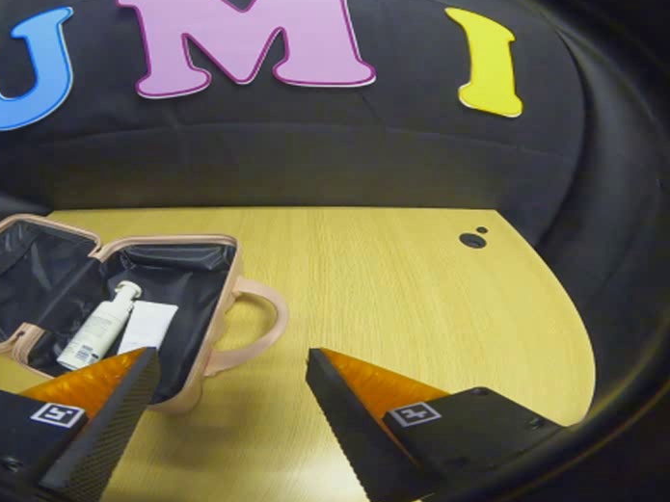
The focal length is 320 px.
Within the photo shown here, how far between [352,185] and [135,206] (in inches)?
17.97

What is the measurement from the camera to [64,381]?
0.073 m

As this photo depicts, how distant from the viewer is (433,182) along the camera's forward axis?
1.928 ft

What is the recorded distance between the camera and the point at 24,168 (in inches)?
14.55

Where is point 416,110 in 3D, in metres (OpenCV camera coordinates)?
(0.160, -0.260, 0.467)

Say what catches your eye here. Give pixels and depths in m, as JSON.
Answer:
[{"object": "white pump bottle", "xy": [97, 331], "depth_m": 0.263}, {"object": "flat white packet", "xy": [148, 328], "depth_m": 0.303}]

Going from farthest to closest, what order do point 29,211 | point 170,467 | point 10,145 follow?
1. point 29,211
2. point 10,145
3. point 170,467

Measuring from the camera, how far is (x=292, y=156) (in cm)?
50.8

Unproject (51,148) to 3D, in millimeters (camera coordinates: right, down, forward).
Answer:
(-535, -239, 380)

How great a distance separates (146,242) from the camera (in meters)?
0.399

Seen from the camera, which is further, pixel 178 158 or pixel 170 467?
pixel 178 158

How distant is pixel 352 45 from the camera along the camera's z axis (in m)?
0.377

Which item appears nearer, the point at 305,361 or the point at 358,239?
the point at 305,361

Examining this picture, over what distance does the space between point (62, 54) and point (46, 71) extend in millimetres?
50

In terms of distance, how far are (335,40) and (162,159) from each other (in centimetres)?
38.4

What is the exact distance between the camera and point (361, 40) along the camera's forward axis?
37.3 centimetres

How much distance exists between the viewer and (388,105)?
1.495 ft

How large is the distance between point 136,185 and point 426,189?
58.4cm
